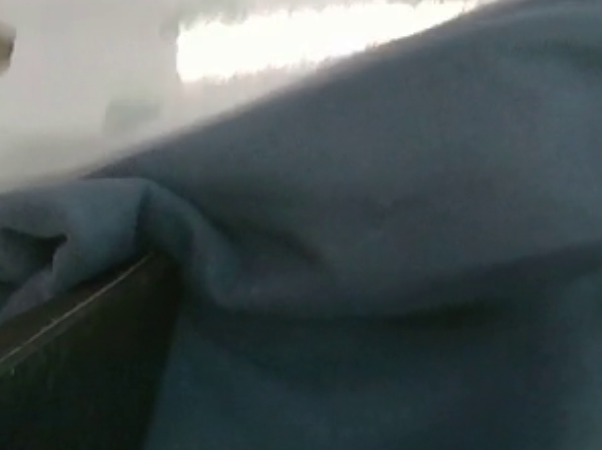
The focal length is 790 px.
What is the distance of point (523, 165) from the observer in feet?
0.500

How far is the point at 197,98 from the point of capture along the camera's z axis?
15.9 centimetres

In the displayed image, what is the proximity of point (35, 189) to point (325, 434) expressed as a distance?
0.237 ft

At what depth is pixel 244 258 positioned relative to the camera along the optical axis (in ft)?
0.491

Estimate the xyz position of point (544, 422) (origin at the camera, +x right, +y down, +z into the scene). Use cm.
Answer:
(5.4, 4.4, 17.5)

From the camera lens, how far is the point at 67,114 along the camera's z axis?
154mm

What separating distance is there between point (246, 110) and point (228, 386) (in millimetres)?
53

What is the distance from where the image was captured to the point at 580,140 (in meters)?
0.155

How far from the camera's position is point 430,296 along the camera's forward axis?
0.156m

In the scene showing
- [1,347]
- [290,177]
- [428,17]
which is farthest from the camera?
[428,17]

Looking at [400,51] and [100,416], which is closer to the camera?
[100,416]

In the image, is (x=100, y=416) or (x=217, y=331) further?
(x=217, y=331)

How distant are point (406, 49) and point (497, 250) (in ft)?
0.143

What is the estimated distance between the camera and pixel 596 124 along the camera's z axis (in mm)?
157

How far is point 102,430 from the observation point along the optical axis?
0.126 m

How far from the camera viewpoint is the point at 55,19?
0.493ft

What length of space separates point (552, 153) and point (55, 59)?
9.6cm

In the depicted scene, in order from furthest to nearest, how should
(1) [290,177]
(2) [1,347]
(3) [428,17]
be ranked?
(3) [428,17] > (1) [290,177] > (2) [1,347]

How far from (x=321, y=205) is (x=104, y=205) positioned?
0.037 metres

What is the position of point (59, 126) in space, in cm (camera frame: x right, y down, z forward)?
(-4.4, -1.9, 15.4)

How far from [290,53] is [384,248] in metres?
0.044

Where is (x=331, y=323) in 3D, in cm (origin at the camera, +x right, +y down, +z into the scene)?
(0.6, 1.9, 16.0)

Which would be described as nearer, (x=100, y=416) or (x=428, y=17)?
(x=100, y=416)
